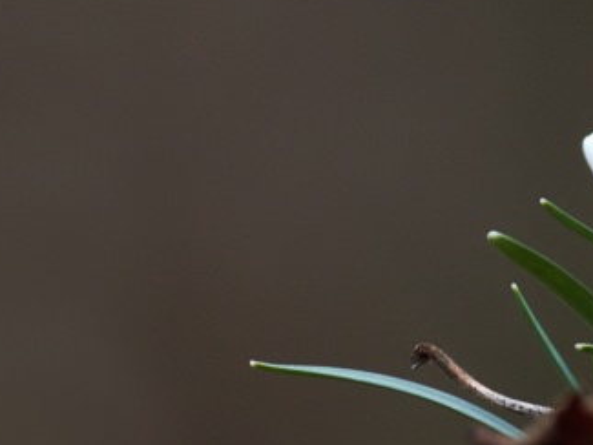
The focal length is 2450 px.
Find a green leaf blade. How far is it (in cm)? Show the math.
Pixel: (398, 387)
Edge pixels: (249, 362), (519, 431)
Apparent span = sqrt((519 - 249)^2 + (431 - 362)^2) = 279 px
True span: about 2.8 cm
Depth = focal length * true span / apparent span = 2450 * 2.8 / 279 = 24.6 cm
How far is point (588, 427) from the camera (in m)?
0.170
